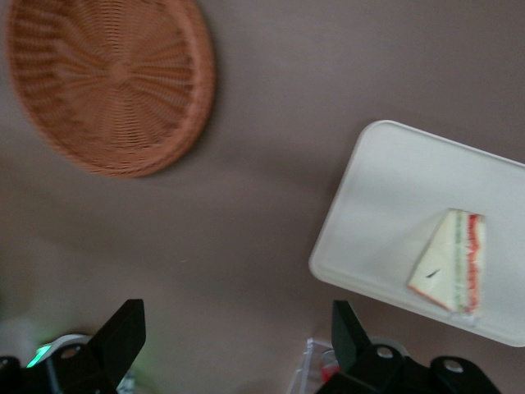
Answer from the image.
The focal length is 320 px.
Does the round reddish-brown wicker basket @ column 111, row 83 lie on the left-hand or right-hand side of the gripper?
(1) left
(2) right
1

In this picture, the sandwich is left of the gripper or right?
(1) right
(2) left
1

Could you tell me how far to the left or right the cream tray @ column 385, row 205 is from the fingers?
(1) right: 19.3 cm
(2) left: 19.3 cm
1

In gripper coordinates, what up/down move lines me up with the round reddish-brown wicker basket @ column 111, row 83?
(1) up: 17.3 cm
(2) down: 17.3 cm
1

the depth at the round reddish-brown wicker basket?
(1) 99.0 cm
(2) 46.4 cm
2

